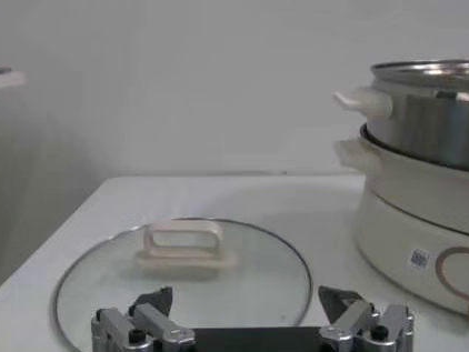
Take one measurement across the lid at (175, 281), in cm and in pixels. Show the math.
True size ≈ 28.3 cm
Endpoints: (55, 301), (303, 261)
Size in the image = sqrt((303 - 55)^2 + (301 - 261)^2) = 251 px
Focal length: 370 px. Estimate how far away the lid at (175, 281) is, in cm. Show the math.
Depth = focal length * true size / size in the image = 370 * 28.3 / 251 = 41.7 cm
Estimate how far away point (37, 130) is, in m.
0.723
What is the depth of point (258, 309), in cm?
37.0
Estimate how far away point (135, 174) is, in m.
0.752
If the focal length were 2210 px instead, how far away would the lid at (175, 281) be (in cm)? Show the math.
Depth = focal length * true size / size in the image = 2210 * 28.3 / 251 = 249.2 cm
